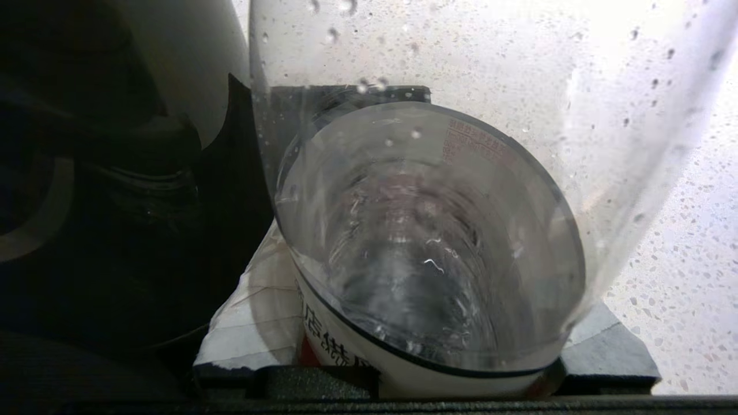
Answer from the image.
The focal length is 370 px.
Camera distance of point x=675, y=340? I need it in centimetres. 16.7 cm.
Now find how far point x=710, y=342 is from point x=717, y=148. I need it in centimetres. 12.0 cm.
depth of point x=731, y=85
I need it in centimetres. 23.7 cm.
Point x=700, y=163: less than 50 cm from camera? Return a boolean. True
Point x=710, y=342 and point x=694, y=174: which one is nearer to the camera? Point x=710, y=342.
